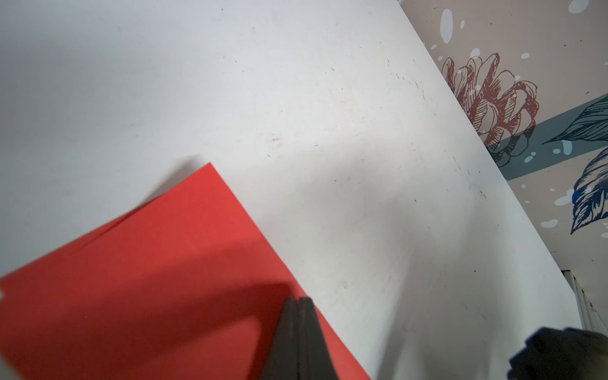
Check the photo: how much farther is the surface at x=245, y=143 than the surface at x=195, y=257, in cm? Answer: 3.2 centimeters
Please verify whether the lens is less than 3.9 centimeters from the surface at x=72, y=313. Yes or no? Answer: No
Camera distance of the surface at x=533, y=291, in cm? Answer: 29.3 centimeters
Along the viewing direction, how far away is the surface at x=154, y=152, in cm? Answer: 9.1 centimeters
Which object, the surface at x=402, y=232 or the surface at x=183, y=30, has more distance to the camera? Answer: The surface at x=402, y=232
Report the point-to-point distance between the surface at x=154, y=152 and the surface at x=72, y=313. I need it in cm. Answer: 5.7 centimeters
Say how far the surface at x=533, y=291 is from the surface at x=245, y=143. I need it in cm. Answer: 42.4 centimeters
